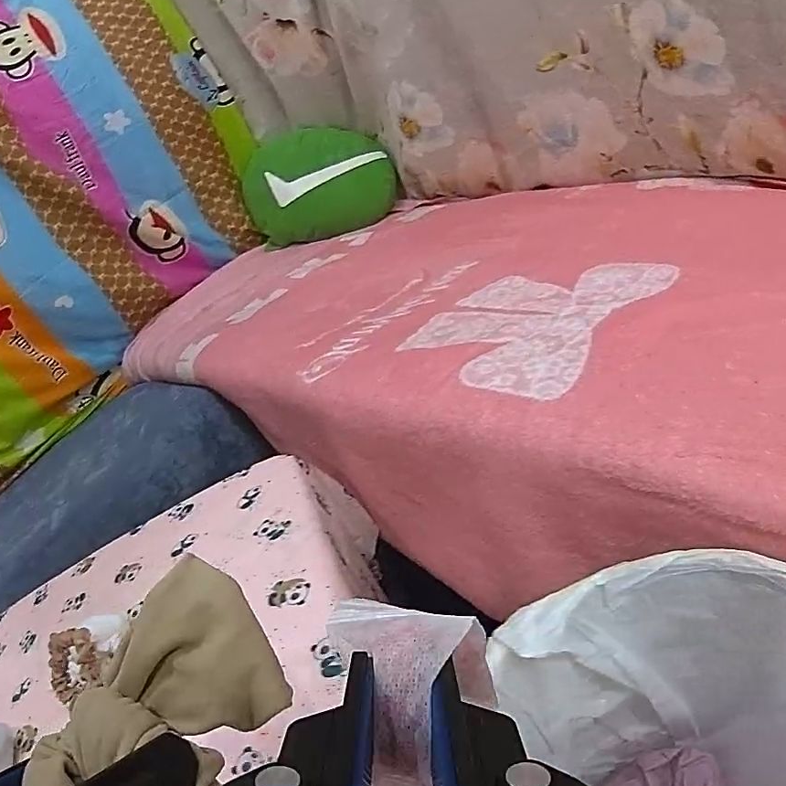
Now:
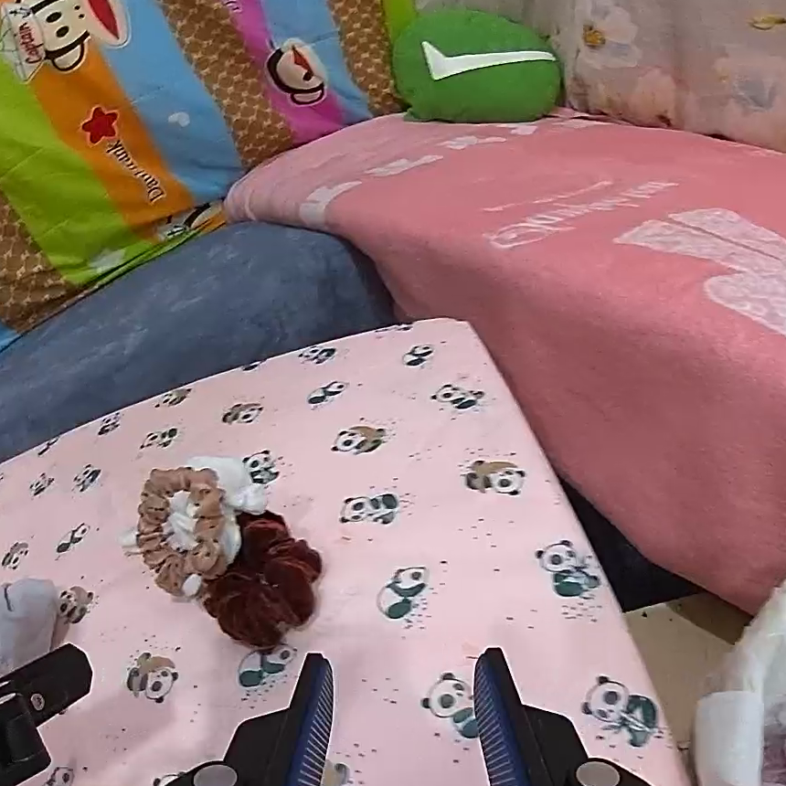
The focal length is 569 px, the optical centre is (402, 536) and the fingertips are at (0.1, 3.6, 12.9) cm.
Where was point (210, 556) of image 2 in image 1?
[93, 691]
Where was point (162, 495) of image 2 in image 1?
[60, 651]
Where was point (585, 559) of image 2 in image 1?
[340, 646]
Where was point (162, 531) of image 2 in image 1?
[66, 676]
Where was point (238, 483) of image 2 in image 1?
[110, 633]
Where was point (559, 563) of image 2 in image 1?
[326, 652]
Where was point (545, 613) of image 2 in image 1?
[318, 694]
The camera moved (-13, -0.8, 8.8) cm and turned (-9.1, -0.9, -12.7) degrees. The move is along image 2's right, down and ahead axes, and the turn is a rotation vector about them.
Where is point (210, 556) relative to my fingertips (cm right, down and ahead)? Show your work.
In image 1: (93, 691)
Lens distortion: too large to triangulate
Depth ≈ 27.3 cm
Right of the camera ≈ -9.6 cm
Down from the camera ≈ 1.0 cm
From the fingertips = (right, down, depth) - fingertips = (-9.6, 1.0, 27.3) - (0.1, 3.6, 12.9) = (-9.7, -2.6, 14.4) cm
Between the fingers? no
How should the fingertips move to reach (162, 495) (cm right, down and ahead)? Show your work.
In image 1: (60, 651)
Lens distortion: too large to triangulate
Depth ≈ 29.8 cm
Right of the camera ≈ -13.4 cm
Down from the camera ≈ -2.3 cm
From the fingertips = (right, down, depth) - fingertips = (-13.4, -2.3, 29.8) - (0.1, 3.6, 12.9) = (-13.5, -5.9, 16.9) cm
Between the fingers? no
